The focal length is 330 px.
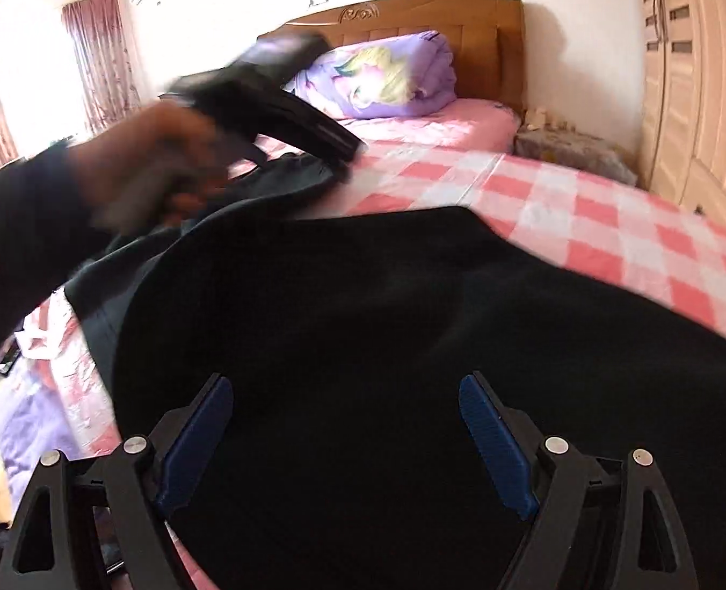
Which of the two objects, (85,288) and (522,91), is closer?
(85,288)

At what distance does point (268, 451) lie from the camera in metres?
0.164

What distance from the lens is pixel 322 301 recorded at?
0.774 feet

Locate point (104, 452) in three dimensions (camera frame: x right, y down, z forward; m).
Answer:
(-0.189, 0.118, 0.168)

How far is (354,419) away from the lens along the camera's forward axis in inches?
6.74

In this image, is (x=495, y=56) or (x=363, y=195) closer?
(x=363, y=195)

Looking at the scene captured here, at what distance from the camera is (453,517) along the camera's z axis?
0.122 m

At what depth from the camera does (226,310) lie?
0.231 m

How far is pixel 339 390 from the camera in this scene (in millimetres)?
187

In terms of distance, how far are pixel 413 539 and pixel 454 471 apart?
3.8 cm

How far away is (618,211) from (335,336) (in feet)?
1.174

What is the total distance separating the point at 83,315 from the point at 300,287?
0.937 feet

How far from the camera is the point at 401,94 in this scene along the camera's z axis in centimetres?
101.0

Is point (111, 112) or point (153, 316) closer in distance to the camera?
point (153, 316)

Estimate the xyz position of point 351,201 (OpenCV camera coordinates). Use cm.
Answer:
(-1.3, -10.9, 37.7)

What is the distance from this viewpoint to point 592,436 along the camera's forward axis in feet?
0.424

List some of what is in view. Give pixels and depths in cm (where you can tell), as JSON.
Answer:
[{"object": "headboard", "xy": [409, 16], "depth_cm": 124.4}, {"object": "purple quilt", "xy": [382, 75], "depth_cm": 101.8}, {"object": "pants", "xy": [371, 322], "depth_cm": 21.9}, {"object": "wardrobe", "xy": [710, 86]}]

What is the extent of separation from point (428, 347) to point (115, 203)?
20.1 cm
